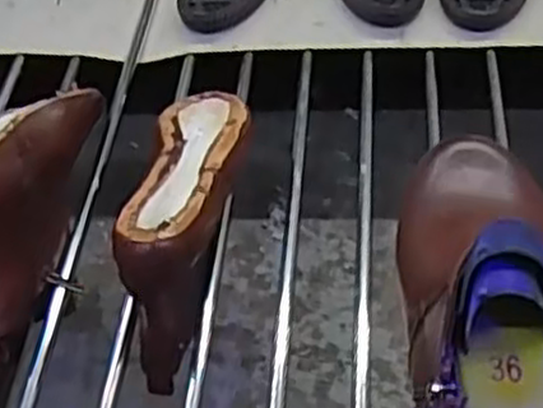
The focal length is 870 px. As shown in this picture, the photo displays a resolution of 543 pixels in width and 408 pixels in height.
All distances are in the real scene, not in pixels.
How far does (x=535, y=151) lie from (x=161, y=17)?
15.91 inches

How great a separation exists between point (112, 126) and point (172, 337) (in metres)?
0.241

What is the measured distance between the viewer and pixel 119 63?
2.905 feet

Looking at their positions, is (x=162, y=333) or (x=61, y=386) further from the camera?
(x=61, y=386)

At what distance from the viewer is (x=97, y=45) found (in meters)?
0.900

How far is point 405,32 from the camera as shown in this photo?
2.858 ft

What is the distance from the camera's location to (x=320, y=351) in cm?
81.7

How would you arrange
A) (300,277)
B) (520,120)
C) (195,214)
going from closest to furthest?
(195,214) < (520,120) < (300,277)

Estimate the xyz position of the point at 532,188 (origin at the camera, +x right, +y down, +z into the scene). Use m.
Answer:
(0.131, -0.008, 0.442)

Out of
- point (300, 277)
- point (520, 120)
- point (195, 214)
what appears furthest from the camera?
point (300, 277)

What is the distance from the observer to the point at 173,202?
0.633 metres

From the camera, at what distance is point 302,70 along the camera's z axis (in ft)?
2.746

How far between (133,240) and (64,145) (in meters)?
0.158

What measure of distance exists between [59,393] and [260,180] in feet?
0.980

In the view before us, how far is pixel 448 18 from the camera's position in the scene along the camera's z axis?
87.5cm

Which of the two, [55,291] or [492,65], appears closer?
[55,291]

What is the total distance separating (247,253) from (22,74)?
0.291 m

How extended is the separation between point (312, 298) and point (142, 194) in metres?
0.282

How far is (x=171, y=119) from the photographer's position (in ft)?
2.370

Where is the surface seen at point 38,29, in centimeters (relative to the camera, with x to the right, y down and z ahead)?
(-24.5, -18.3, 90.9)

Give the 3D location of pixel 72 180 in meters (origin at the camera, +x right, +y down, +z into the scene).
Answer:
(-0.167, -0.020, 0.727)

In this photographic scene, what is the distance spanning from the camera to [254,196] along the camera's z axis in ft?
3.052

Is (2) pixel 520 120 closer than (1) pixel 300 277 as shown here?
Yes
